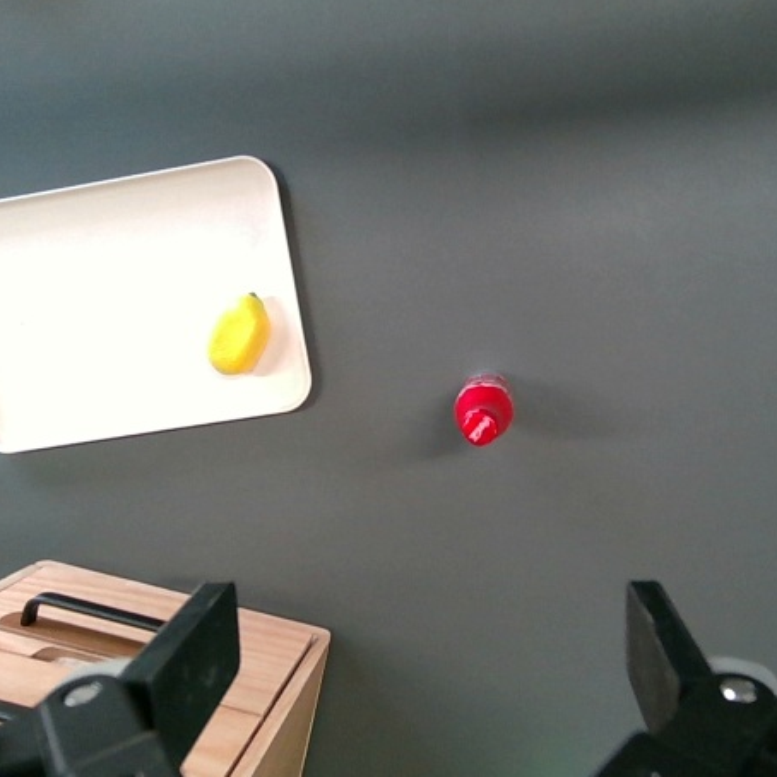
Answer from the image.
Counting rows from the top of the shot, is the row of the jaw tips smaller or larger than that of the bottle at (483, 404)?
larger
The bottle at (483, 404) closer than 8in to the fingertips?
no
